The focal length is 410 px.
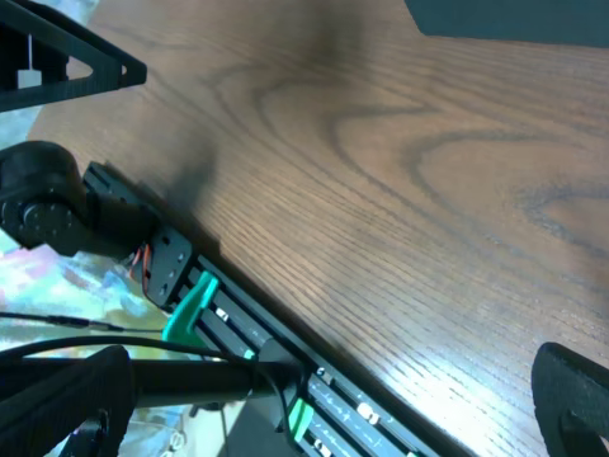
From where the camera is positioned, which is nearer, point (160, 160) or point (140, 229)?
point (140, 229)

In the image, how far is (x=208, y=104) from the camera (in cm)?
50.2

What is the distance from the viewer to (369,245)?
32.1cm

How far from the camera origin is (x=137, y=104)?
60.7cm

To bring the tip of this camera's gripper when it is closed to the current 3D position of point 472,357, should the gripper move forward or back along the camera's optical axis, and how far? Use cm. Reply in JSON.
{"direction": "forward", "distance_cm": 16.1}

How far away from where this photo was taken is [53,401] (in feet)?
0.24

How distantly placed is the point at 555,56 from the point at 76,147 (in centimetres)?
68.4

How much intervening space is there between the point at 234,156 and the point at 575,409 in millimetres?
409

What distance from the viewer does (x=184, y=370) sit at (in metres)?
0.23

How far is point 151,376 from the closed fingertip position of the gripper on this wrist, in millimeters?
149

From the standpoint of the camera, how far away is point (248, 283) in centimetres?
38.4

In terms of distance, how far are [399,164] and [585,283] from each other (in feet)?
0.51

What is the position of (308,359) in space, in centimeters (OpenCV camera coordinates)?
(0.4, 9.7, 30.4)

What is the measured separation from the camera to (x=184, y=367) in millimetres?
233

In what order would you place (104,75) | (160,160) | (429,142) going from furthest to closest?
(160,160)
(429,142)
(104,75)

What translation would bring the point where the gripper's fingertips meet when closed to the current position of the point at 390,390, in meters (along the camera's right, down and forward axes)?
(0.054, 0.077, 0.186)

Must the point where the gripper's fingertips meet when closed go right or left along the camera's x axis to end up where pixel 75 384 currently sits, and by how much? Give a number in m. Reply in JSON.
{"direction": "left", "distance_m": 0.047}

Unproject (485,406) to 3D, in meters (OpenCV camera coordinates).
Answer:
(0.110, 0.108, 0.244)

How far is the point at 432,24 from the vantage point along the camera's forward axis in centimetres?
32.8

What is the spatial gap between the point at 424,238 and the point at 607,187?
0.382 feet

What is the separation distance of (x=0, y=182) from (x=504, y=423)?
0.41 metres

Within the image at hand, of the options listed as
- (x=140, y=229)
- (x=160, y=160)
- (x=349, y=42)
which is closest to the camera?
(x=349, y=42)

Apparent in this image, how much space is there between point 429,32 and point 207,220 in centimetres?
28.0

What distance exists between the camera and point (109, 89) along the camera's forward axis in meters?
0.23

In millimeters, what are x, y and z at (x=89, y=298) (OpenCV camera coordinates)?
(-212, 69, 416)

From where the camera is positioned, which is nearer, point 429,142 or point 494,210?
point 494,210

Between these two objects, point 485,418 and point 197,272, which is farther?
point 197,272
